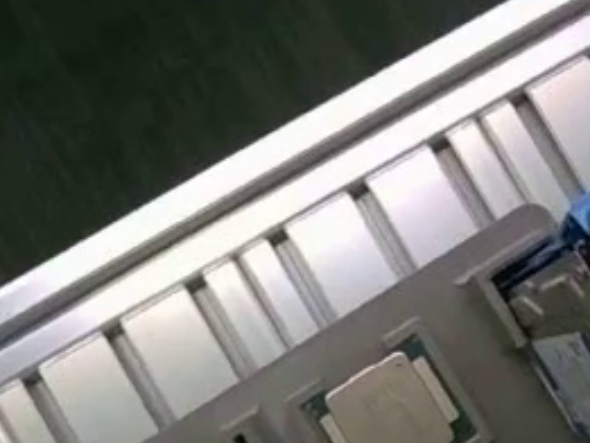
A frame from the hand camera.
Q: depth of pixel (471, 154)
A: Approx. 38.4 cm.
Q: Looking at this photo, what's the depth of the silver processor @ (387, 423)?
A: Approx. 34.6 cm.
Q: Give the depth of pixel (98, 197) relative to the camera.
A: Approx. 127.1 cm.
Q: Could you estimate how much farther pixel (218, 62) is from the camera than pixel (30, 437)?
A: Approx. 91.3 cm.
Q: Check the photo: how much farther is pixel (21, 41) than pixel (401, 75)?
A: Approx. 93.2 cm.
Q: Would pixel (394, 220) be more than 80 cm from the camera in this shot? Write 1 for yes and 0 for no.
A: 0
